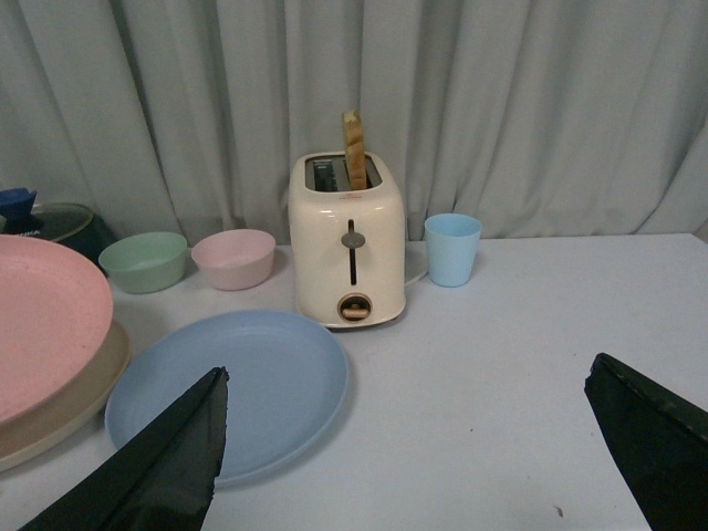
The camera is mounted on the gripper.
Q1. For alignment with the beige plate at pixel (30, 434), how should the TCP move sideways and vertically in the tool frame?
[A] right: 29cm; down: 24cm [B] left: 29cm; up: 24cm [C] right: 29cm; up: 24cm [D] left: 29cm; down: 24cm
A1. D

Q2. Tool tip moves 20cm along its heading. Still short of the cream toaster afterwards?
[A] No [B] Yes
A2. B

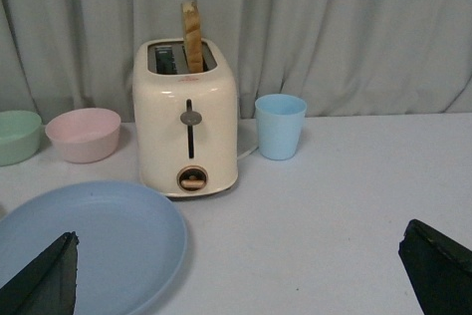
Q3. Tool tip moves 23cm along its heading. Still short of the cream toaster afterwards?
[A] No [B] Yes
A3. B

